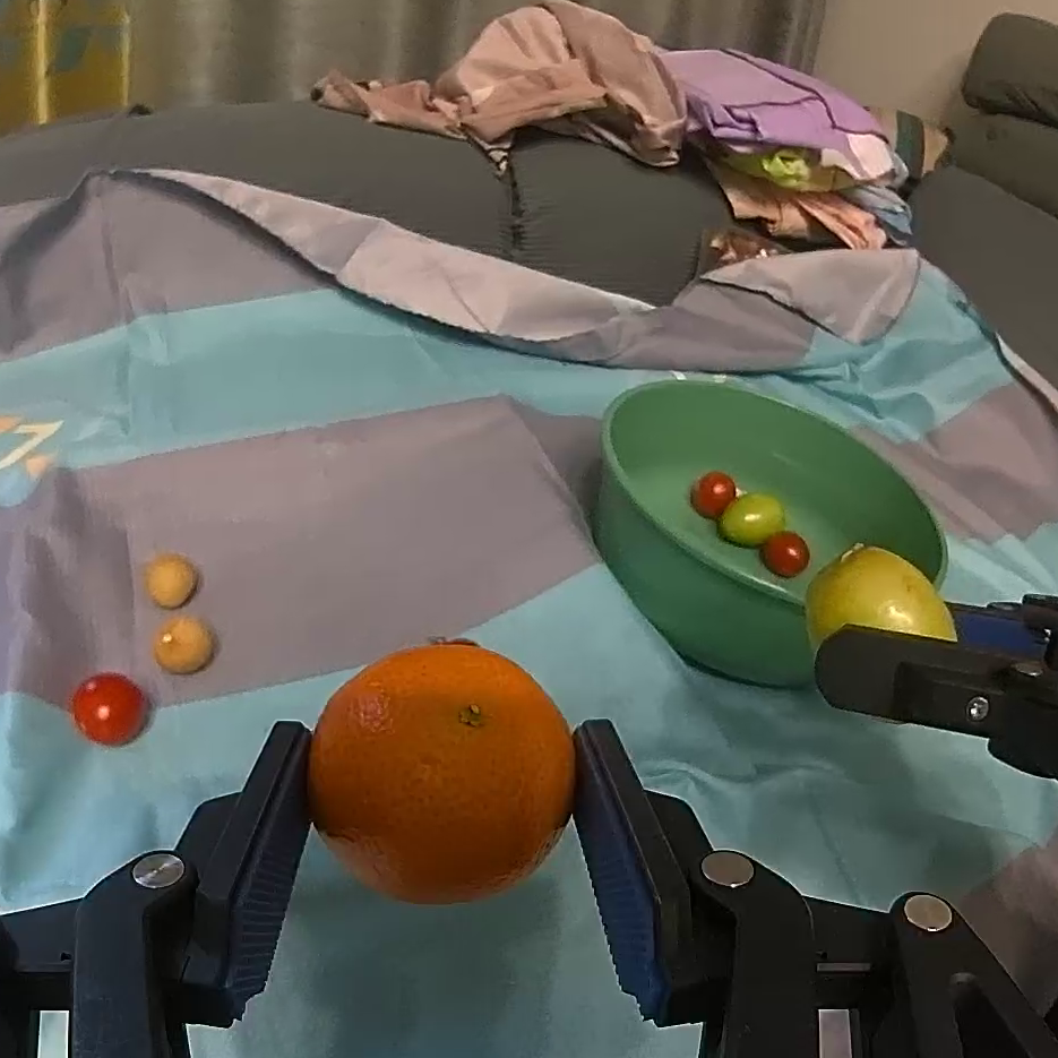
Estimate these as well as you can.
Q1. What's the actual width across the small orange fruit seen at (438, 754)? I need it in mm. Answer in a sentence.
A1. To fit around the small orange fruit seen at (438, 754), the fingers should spread 42 mm.

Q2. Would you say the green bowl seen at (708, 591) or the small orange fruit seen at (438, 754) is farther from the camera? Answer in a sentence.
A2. Checking the green bowl seen at (708, 591) against the small orange fruit seen at (438, 754), the farther from the camera turns out to be the green bowl.

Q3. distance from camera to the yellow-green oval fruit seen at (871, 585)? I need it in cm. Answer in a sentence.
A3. From the viewpoint of this photo, the yellow-green oval fruit seen at (871, 585) is 13.6 cm away.

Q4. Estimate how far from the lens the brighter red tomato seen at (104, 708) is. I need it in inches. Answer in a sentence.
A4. The brighter red tomato seen at (104, 708) sits 10.1 in from the camera.

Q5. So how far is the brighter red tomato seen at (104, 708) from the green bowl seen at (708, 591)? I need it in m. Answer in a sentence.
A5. As the crow flies, the brighter red tomato seen at (104, 708) to the green bowl seen at (708, 591) is 0.260 m.

